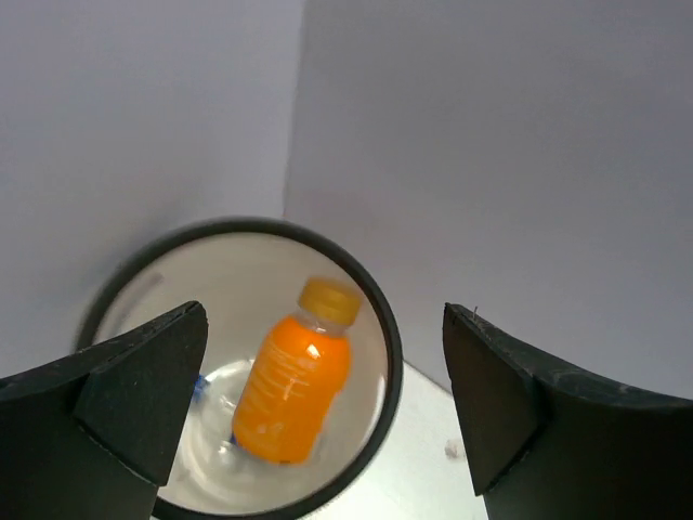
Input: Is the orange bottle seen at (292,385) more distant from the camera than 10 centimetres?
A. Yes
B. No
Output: A.
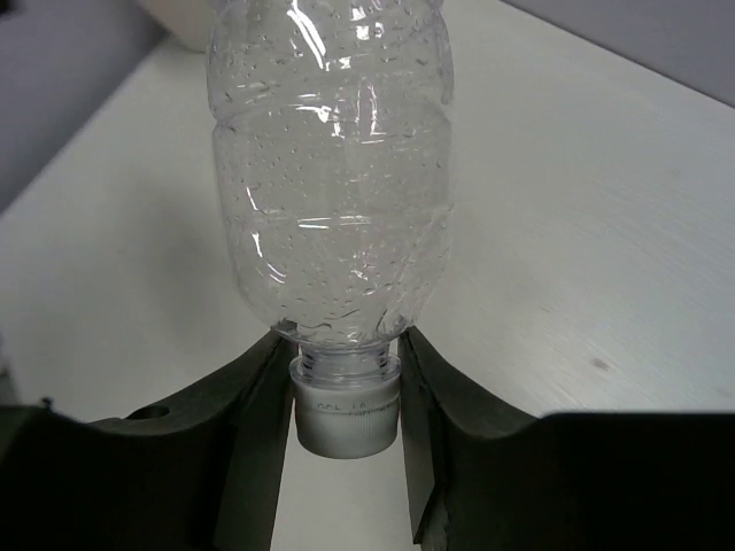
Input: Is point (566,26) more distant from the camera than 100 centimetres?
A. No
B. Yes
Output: A.
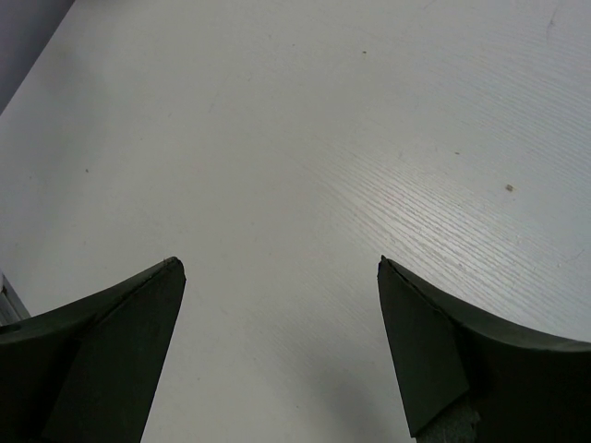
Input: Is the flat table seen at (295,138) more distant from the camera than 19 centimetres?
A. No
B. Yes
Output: B.
